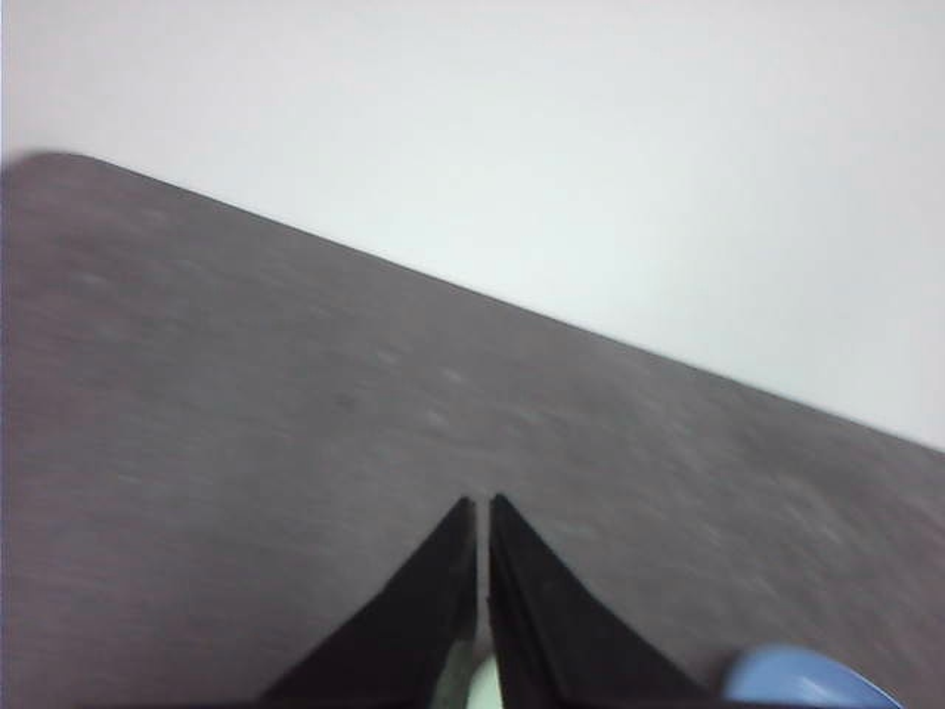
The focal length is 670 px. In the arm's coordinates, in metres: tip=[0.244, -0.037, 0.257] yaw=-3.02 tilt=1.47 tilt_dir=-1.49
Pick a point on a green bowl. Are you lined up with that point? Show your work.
Green bowl: at (483, 684)
Spot straight below the gripper: below the picture
Offset right in the picture ≈ 0.088 m
Offset up in the picture ≈ 0.140 m
Picture right, in the arm's axes = (cos(yaw), sin(yaw)) = (cos(-3.02), sin(-3.02)) = (-0.993, -0.121)
Picture up, in the arm's axes = (-sin(yaw), cos(yaw)) = (0.121, -0.993)
Move = offset right × picture right + offset up × picture up = 0.088 × (-0.993, -0.121) + 0.140 × (0.121, -0.993) = (-0.070, -0.150) m
Target = tip + move = (0.244, -0.037) + (-0.070, -0.150) = (0.174, -0.187) m
Length of the move = √((-0.070)² + (-0.150)²) = 0.166 m
Lined up (within 0.02 m)? 0.166 ≥ 0.02, so no
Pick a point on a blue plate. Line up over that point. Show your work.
Blue plate: at (805, 681)
Spot straight below the gripper: below the picture
Offset right in the picture ≈ 0.327 m
Offset up in the picture ≈ 0.213 m
Picture right, in the arm's axes = (cos(yaw), sin(yaw)) = (cos(-3.02), sin(-3.02)) = (-0.993, -0.121)
Picture up, in the arm's axes = (-sin(yaw), cos(yaw)) = (0.121, -0.993)
Move = offset right × picture right + offset up × picture up = 0.327 × (-0.993, -0.121) + 0.213 × (0.121, -0.993) = (-0.299, -0.251) m
Target = tip + move = (0.244, -0.037) + (-0.299, -0.251) = (-0.055, -0.288) m
Length of the move = √((-0.299)² + (-0.251)²) = 0.390 m
Lined up already (within 0.02 m)? 0.390 ≥ 0.02, so no
